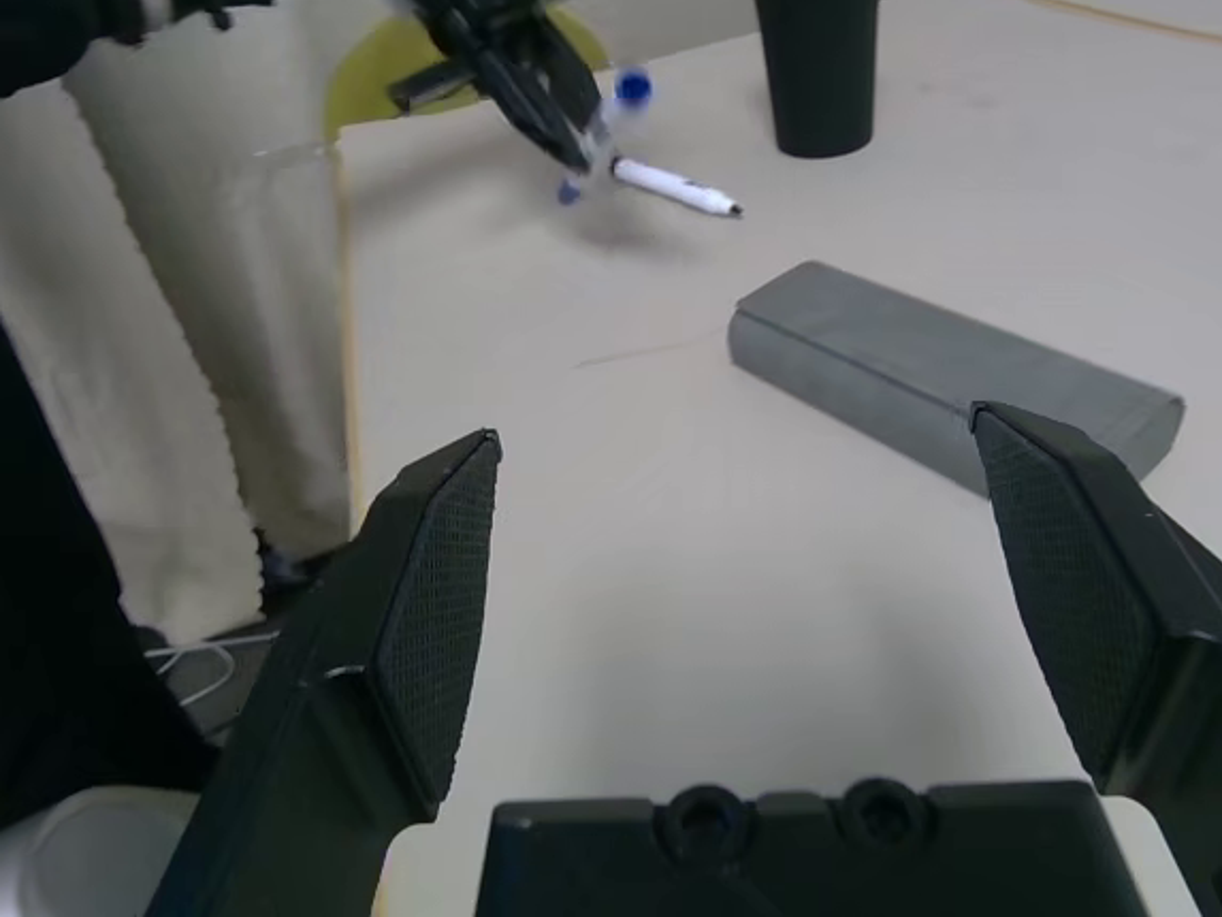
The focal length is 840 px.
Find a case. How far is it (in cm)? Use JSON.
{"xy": [947, 374], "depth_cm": 28.4}
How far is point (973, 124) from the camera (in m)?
0.520
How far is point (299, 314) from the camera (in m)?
1.134
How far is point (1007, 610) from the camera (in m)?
0.238
